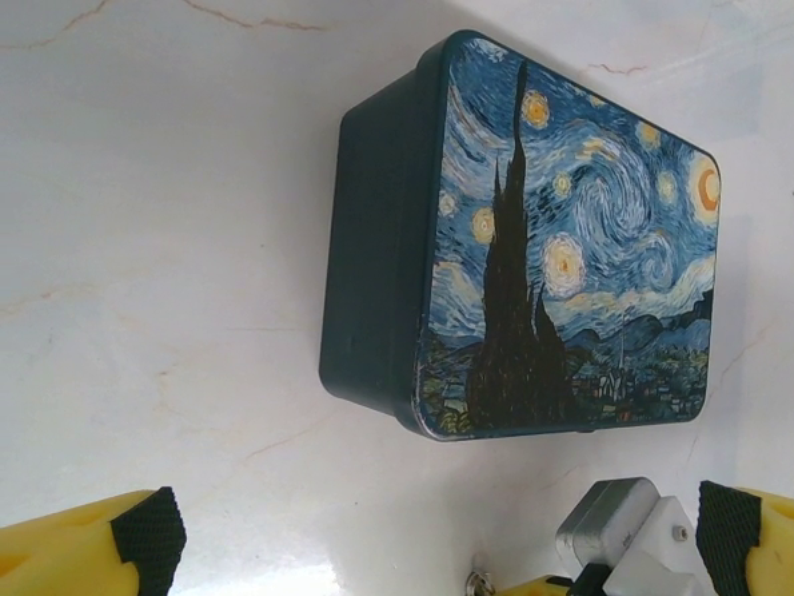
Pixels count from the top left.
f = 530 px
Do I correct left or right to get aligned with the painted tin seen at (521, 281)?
right
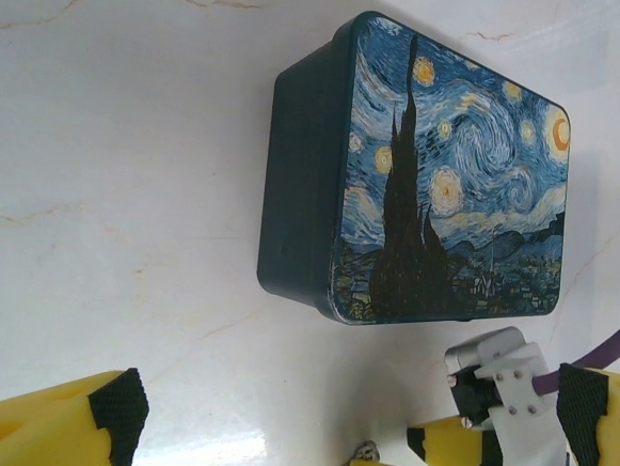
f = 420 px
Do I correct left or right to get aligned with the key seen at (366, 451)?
right
